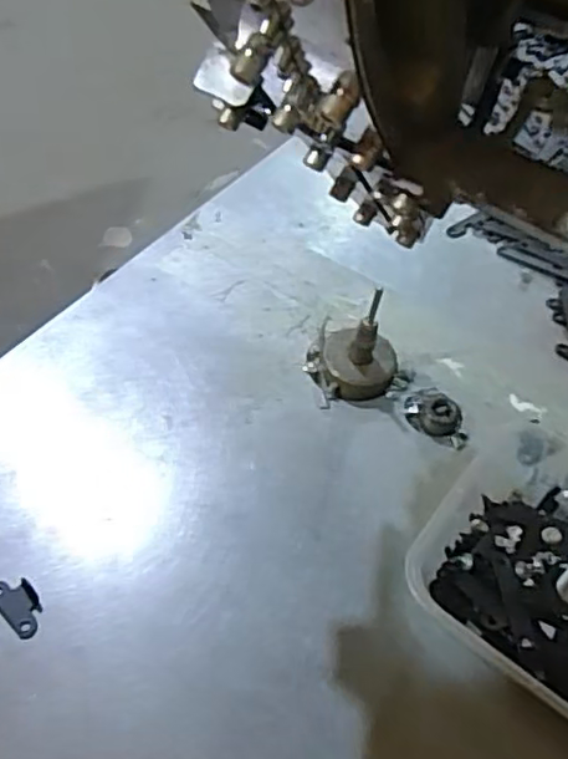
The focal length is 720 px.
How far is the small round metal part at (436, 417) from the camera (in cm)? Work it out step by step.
Endpoints: (403, 414), (463, 414)
Actual span ≈ 3.1 cm
Span in pixels = 463 - 403 = 60 px
Distance = focal length × actual span / span in pixels = 720 × 3.1 / 60 = 37.2 cm
